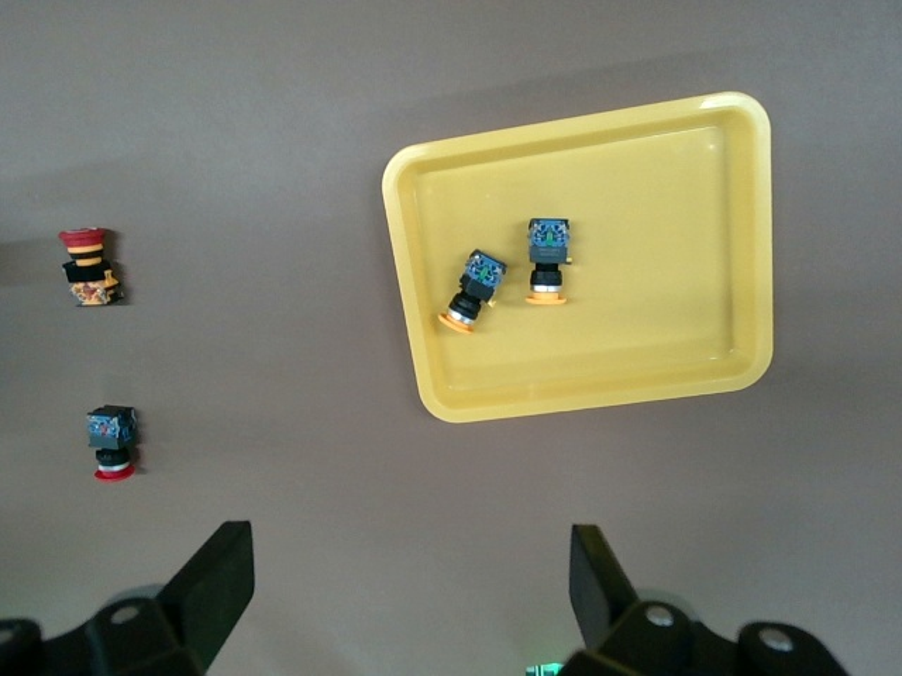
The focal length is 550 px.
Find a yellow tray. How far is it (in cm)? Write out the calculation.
Location: (678, 213)
Edges: (400, 296), (771, 234)
Apparent size = sqrt((771 - 400)^2 + (296 - 234)^2) = 376 px
Physical size: about 33.6 cm
Distance from the camera = focal length * physical size / apparent size = 550 * 33.6 / 376 = 49.1 cm
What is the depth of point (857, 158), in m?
0.475
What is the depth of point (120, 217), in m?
0.542
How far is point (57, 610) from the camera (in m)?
0.682
